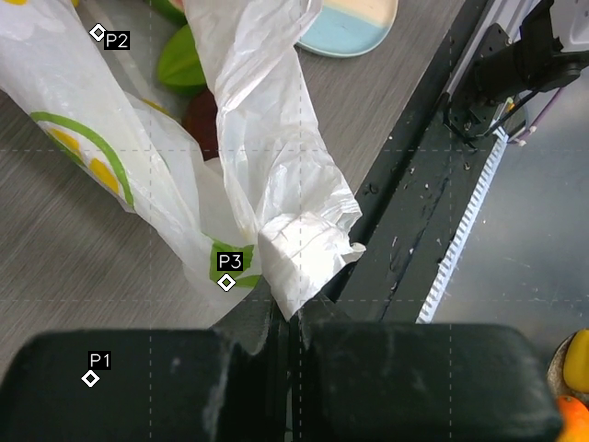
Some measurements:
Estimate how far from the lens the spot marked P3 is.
The depth is 7.1 inches.

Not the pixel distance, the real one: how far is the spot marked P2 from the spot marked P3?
Roughly 10.6 inches.

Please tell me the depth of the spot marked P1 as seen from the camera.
Its depth is about 1.2 inches.

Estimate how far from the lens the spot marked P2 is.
The depth is 12.2 inches.

